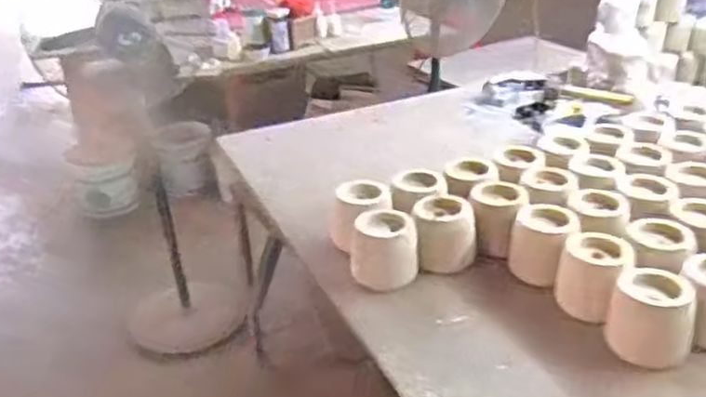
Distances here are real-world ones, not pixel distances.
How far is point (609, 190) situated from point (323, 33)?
57.05 inches

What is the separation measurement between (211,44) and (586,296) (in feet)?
5.371

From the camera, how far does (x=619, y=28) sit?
2.249 m

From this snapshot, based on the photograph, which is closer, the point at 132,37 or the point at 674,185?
the point at 674,185

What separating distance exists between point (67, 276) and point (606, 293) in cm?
202.6

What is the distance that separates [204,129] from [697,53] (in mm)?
1747

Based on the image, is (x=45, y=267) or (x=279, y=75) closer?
(x=45, y=267)

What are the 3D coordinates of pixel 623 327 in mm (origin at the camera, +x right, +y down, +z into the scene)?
(449, 214, 1180)

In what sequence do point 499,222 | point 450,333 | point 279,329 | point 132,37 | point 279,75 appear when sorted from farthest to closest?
point 279,75 → point 279,329 → point 132,37 → point 499,222 → point 450,333

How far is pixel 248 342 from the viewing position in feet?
6.866

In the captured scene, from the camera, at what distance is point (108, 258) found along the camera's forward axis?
2712mm

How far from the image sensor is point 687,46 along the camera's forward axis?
90.48 inches

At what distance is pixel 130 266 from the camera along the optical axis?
275.6cm

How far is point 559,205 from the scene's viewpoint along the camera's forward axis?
1.385 m

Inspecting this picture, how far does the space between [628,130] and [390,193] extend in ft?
2.007

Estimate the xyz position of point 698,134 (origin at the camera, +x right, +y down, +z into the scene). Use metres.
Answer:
(0.771, -0.143, 1.587)

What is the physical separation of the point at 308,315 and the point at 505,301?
870 mm

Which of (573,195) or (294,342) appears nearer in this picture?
(573,195)

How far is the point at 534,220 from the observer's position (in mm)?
1359

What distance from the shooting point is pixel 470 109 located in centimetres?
202.7

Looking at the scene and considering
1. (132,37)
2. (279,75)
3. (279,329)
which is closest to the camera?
(132,37)

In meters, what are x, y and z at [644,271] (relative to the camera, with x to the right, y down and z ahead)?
(0.476, 0.120, 1.163)

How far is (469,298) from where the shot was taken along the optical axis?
1.356m
